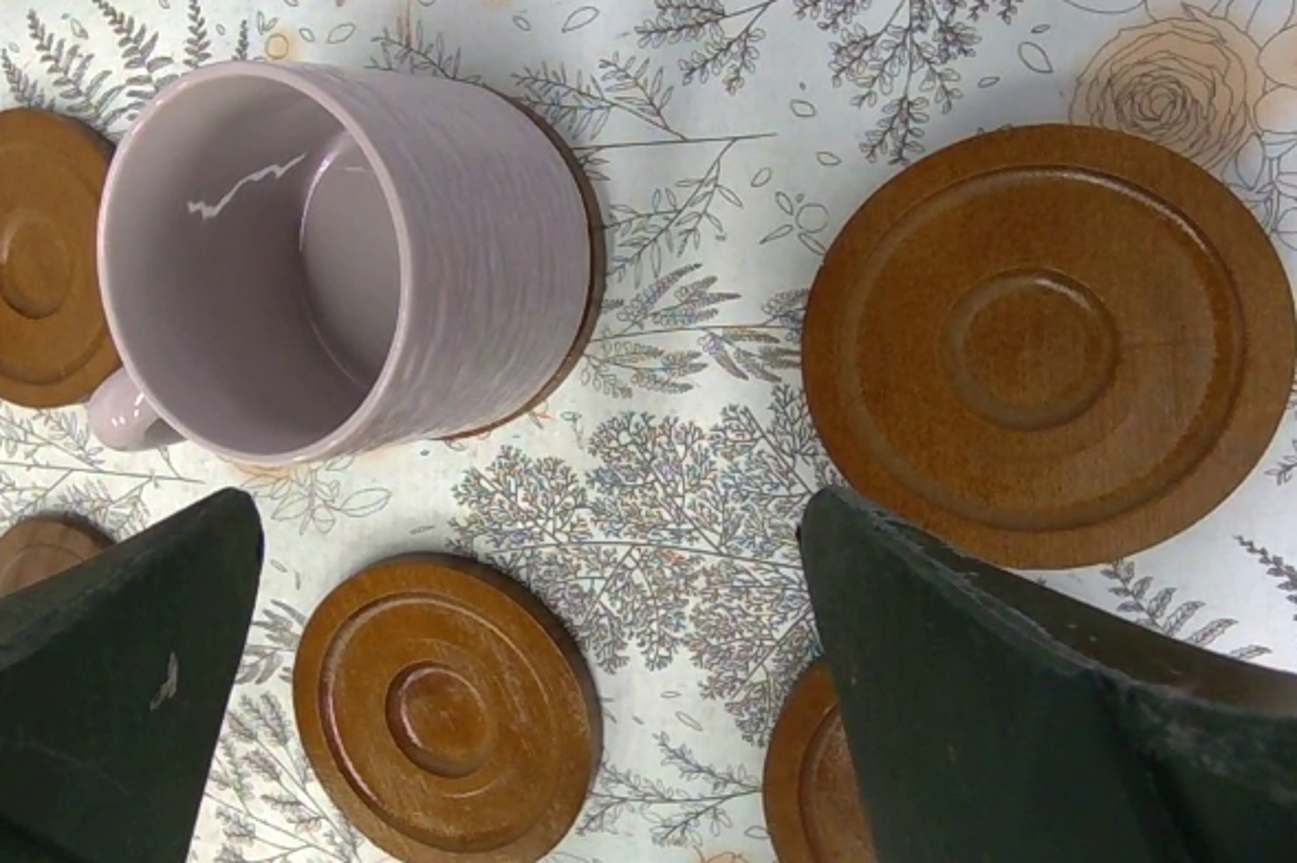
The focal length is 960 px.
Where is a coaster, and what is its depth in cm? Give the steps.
Pixel: (445, 698)
Opposite edges: (328, 596), (565, 832)
Size in pixels = √((565 - 328)² + (832 - 596)²) = 334 px
Physical size ≈ 10.8 cm
Depth = focal length × physical size / size in pixels = 960 × 10.8 / 334 = 31.0 cm
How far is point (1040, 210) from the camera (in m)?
0.23
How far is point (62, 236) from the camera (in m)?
0.34
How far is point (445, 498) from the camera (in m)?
0.31
